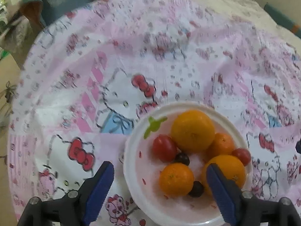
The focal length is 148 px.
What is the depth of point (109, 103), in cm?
22.7
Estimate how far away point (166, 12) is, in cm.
37.1
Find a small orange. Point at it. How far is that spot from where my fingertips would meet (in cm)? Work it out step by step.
Where the fingertips would meet: pixel (159, 164), depth ≈ 13.1 cm
Small orange: pixel (176, 180), depth ≈ 17.1 cm
Ahead = object depth - fingertip depth = 17.1 - 13.1 = 4.0 cm
Right of the fingertips ≈ 2.1 cm
Down from the fingertips ≈ 3.1 cm
Total distance = √(ahead² + right² + down²) = √(4.0² + 2.1² + 3.1²) = 5.5 cm
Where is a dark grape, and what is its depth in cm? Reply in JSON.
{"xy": [196, 189], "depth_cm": 18.3}
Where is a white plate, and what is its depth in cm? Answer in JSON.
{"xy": [135, 188], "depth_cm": 16.6}
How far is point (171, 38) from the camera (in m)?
0.31
